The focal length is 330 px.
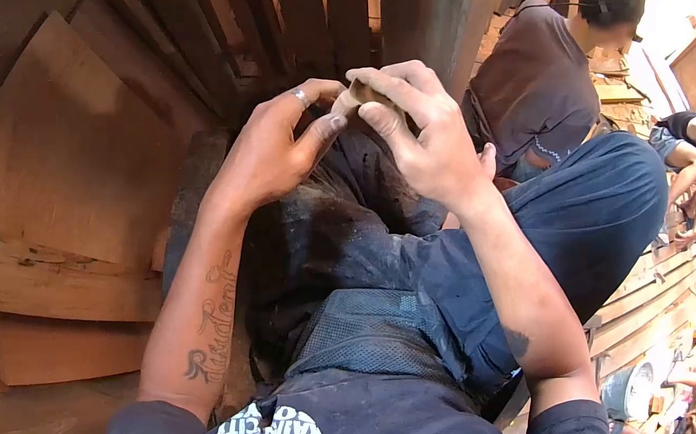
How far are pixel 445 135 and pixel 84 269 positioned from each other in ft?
1.674

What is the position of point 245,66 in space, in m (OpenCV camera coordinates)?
(-0.338, -0.492, 0.970)

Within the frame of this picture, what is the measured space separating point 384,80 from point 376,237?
0.226 meters

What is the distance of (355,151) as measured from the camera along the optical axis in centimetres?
53.1

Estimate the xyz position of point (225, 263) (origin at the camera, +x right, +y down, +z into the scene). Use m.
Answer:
(-0.107, 0.043, 0.276)

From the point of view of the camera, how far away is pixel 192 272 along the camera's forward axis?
0.261 metres

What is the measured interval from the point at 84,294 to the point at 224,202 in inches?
13.59

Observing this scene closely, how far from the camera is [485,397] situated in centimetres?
41.7

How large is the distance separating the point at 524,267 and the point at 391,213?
1.045 ft

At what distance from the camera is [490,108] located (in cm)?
89.7

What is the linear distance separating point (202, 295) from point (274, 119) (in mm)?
166

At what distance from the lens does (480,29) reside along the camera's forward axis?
129.6 cm

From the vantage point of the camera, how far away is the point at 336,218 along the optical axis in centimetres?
45.4

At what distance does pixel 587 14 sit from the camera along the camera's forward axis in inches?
20.58

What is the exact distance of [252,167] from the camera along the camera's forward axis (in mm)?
267

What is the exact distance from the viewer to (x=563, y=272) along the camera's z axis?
0.981 ft

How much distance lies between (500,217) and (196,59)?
0.776m

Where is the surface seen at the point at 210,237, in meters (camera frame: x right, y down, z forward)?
(-0.115, 0.019, 0.261)
